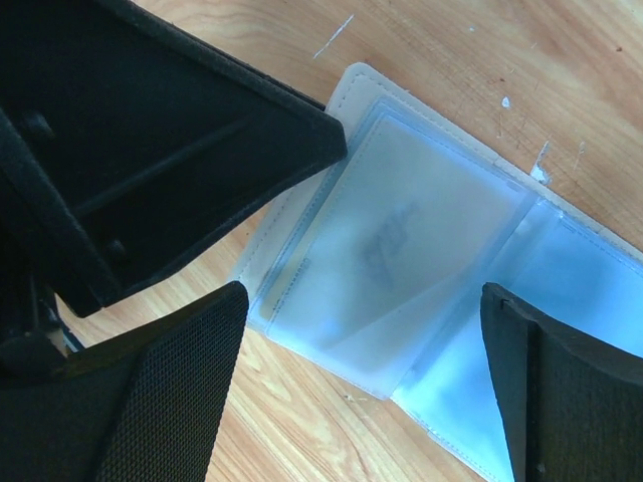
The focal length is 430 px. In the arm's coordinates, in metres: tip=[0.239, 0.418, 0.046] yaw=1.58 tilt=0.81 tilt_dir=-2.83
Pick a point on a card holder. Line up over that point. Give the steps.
Card holder: at (424, 221)
Going straight down, the gripper lands at: (377, 285)
Gap right in the image: about 0.018 m
Gap up in the image: about 0.025 m
Image right, in the arm's axes = (cos(yaw), sin(yaw)) = (cos(1.58), sin(1.58)) = (-0.009, 1.000)
Image up, in the arm's axes = (-sin(yaw), cos(yaw)) = (-1.000, -0.009)
Move = gap right * image right + gap up * image up = 0.018 * (-0.009, 1.000) + 0.025 * (-1.000, -0.009) = (-0.025, 0.018) m
Goal = tip + move = (0.239, 0.418) + (-0.025, 0.018) = (0.214, 0.436) m
Length of the move = sqrt((-0.025)^2 + 0.018^2) = 0.031 m
Already lined up (within 0.02 m)? 0.031 >= 0.02, so no
